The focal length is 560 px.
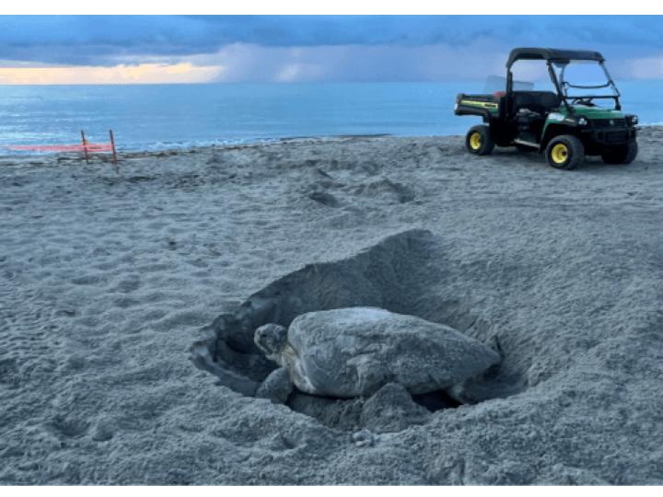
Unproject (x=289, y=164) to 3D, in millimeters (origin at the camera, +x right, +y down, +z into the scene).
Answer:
(-642, -1291, 8508)

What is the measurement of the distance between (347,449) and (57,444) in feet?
3.85

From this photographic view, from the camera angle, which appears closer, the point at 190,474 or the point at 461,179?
the point at 190,474

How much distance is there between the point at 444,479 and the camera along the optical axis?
6.61ft

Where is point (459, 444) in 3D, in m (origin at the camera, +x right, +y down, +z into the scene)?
(0.50, 0.76, 2.15)

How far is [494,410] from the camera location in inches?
92.2

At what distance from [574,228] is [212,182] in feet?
15.5

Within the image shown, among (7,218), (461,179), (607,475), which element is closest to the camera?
(607,475)

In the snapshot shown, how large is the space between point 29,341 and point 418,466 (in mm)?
2299

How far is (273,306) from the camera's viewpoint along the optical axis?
3787mm

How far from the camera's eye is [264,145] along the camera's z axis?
11906 millimetres

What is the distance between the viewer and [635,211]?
5.25 meters

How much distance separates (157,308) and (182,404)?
1107 mm

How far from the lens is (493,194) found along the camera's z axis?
20.6 feet

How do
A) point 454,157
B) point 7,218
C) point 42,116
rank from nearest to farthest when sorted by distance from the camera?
point 7,218
point 454,157
point 42,116

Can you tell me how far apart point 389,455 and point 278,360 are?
111 centimetres

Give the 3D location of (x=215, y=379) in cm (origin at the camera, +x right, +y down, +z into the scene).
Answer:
(-58, 66, 278)

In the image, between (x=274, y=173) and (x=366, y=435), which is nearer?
(x=366, y=435)

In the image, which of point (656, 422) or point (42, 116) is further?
point (42, 116)

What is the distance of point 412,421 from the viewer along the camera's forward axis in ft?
7.86

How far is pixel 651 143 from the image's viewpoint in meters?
10.5

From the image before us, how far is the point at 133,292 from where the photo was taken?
381 cm

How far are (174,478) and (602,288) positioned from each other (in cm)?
272
